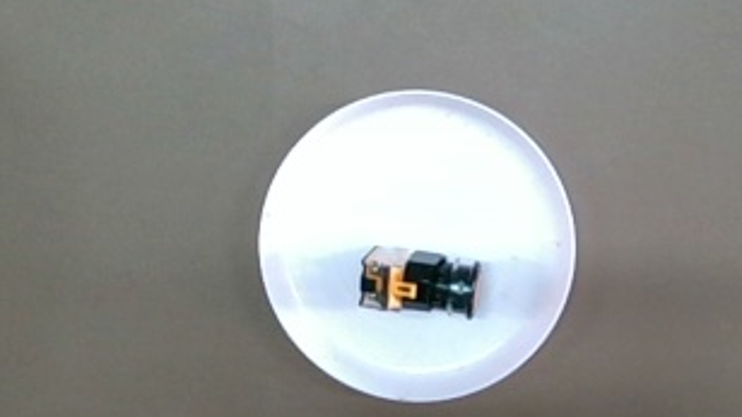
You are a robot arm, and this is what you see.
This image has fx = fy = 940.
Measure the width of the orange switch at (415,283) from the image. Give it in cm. about 3.3 cm
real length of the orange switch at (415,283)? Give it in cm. about 6.5 cm
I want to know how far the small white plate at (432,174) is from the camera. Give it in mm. about 556 mm
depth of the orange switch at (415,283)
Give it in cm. about 53.0 cm
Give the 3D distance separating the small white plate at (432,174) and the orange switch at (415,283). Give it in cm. about 7.0 cm
